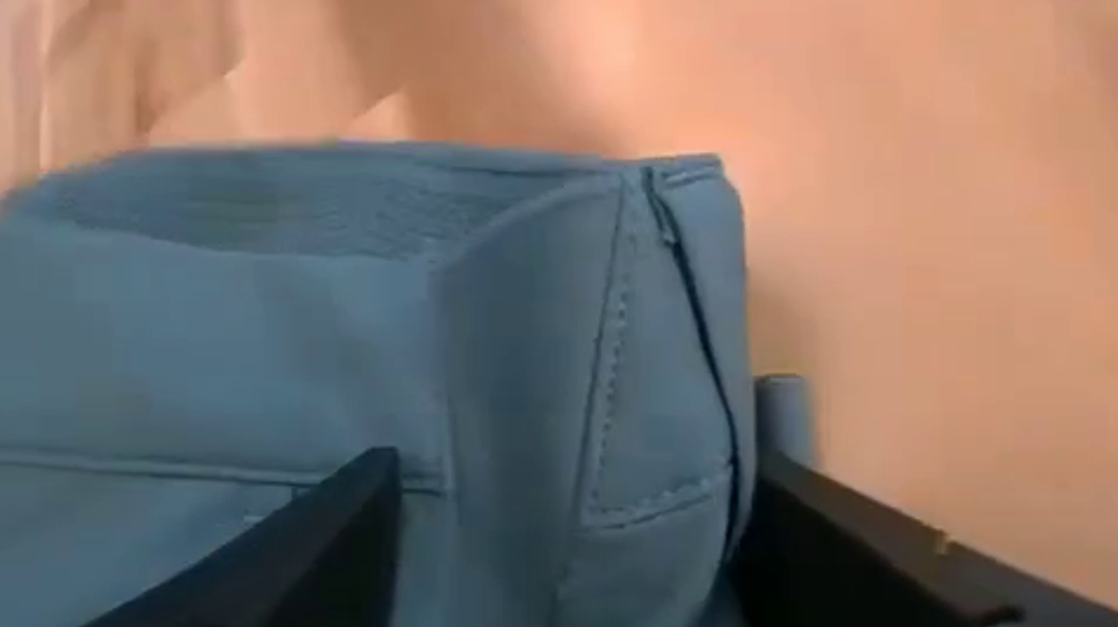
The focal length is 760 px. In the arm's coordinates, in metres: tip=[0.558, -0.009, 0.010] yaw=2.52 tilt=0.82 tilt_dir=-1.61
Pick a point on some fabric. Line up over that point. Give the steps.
Fabric: pixel (630, 395)
Going straight down, the gripper lands at: (575, 477)
Gap right in the picture ~ 0.012 m
Gap up in the picture ~ 0.010 m
Picture right, in the arm's axes = (cos(yaw), sin(yaw)) = (cos(2.52), sin(2.52)) = (-0.813, 0.582)
Picture up, in the arm's axes = (-sin(yaw), cos(yaw)) = (-0.582, -0.813)
Move = gap right * picture right + gap up * picture up = 0.012 * (-0.813, 0.582) + 0.010 * (-0.582, -0.813) = (-0.016, -0.001) m
New position = tip + move = (0.558, -0.009) + (-0.016, -0.001) = (0.542, -0.010) m
Length of the move = sqrt((-0.016)**2 + (-0.001)**2) = 0.016 m
Lined up to begin with (within 0.02 m)? 0.016 < 0.02, so yes
